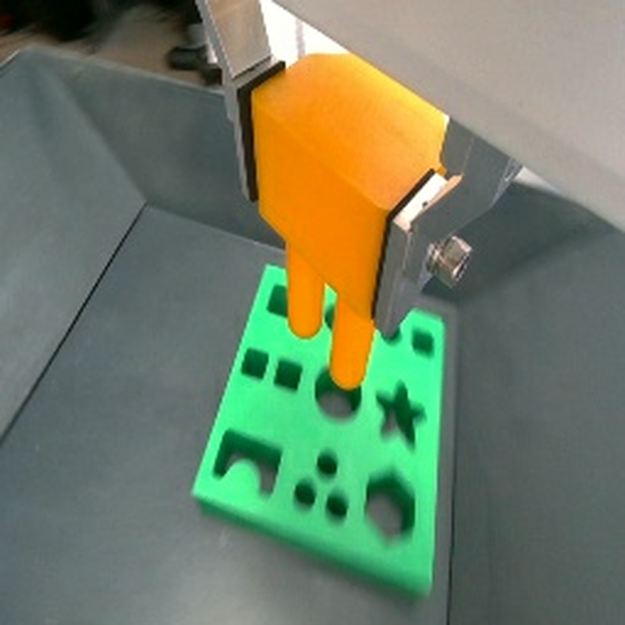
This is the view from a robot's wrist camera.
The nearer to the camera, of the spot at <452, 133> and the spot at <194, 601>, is the spot at <452, 133>.
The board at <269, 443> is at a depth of 39.0 centimeters.
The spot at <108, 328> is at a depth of 49.8 centimeters.
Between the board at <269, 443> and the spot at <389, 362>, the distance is 15.3 centimeters.
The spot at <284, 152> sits 14.1 centimeters from the camera.
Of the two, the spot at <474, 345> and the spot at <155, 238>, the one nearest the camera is the spot at <474, 345>.
